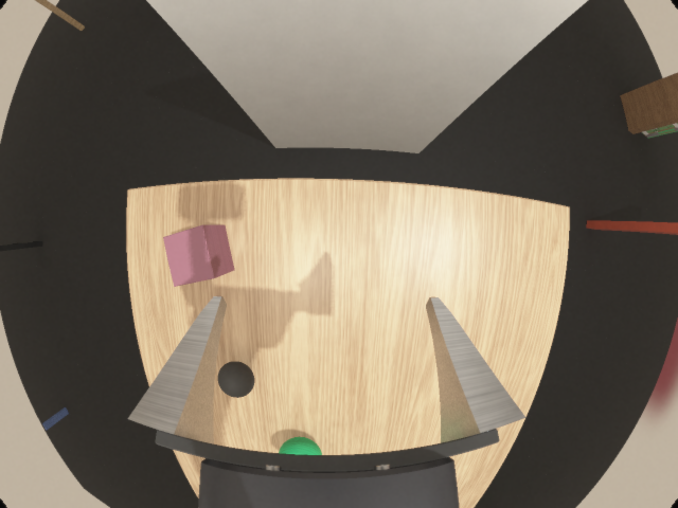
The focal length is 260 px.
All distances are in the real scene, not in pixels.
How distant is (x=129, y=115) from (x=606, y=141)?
3.06m

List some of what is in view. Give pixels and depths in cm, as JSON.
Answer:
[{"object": "cube", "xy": [198, 254], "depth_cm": 21.2}, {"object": "ball", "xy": [236, 379], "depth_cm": 23.7}]

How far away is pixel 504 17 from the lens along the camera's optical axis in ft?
0.70

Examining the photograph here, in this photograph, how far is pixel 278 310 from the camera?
26.7cm

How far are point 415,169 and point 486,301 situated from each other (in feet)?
2.91

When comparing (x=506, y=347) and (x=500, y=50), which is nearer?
(x=506, y=347)

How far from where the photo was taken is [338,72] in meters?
0.46

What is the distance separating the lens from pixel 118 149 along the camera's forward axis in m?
1.03

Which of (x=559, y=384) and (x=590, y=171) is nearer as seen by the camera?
(x=590, y=171)

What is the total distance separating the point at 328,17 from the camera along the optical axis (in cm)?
28.8

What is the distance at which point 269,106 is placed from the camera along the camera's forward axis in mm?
626

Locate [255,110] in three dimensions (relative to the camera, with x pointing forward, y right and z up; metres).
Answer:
(0.646, -0.240, 0.415)

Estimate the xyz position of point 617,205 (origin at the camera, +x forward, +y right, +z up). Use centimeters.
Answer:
(102.1, 190.9, 33.1)

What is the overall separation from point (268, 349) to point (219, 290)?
8.6cm

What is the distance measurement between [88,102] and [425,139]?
2190 millimetres

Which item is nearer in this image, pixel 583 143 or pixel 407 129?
pixel 407 129

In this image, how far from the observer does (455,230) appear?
0.26m

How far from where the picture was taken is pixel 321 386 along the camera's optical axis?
0.28 m
